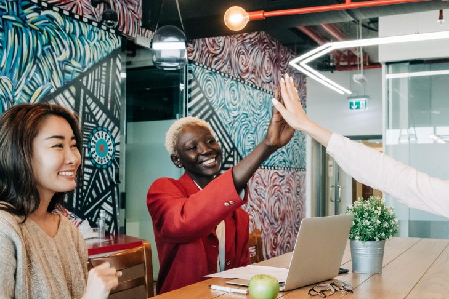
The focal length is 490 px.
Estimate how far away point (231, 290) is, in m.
1.795
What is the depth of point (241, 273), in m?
2.141
